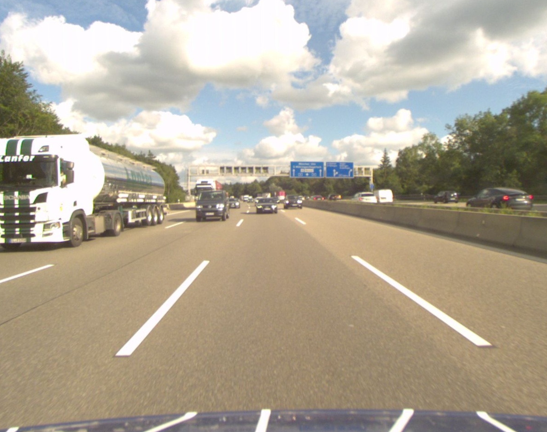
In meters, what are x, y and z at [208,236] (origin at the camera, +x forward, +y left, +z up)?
(17.55, 2.75, -0.81)

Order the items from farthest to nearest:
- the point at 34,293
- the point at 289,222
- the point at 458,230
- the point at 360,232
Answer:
the point at 289,222
the point at 360,232
the point at 458,230
the point at 34,293

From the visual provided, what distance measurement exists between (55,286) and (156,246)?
241 inches

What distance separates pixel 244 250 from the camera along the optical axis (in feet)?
41.7

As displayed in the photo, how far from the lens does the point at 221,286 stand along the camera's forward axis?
26.0 feet

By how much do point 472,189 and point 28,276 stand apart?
67.1 m

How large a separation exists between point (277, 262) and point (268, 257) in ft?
2.12

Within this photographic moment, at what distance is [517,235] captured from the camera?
1111cm

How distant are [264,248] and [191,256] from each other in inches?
94.3

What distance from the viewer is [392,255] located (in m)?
11.0

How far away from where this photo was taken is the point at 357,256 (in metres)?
11.0

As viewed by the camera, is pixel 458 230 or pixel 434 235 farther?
pixel 434 235

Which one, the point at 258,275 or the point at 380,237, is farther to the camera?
the point at 380,237

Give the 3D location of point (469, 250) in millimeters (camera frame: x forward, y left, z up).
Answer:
(11313, -5191, -916)

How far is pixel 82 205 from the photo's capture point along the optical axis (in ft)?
46.6

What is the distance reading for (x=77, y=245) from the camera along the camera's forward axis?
13.9 m

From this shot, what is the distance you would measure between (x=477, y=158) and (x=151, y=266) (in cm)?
6368

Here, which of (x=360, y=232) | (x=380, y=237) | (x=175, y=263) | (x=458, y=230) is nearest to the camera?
(x=175, y=263)

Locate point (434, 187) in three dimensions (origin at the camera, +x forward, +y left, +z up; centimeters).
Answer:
(7903, -2995, 542)

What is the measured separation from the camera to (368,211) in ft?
88.3

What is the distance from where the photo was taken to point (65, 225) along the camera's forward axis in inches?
514

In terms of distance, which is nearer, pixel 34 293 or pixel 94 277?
pixel 34 293

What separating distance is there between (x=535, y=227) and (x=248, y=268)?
278 inches
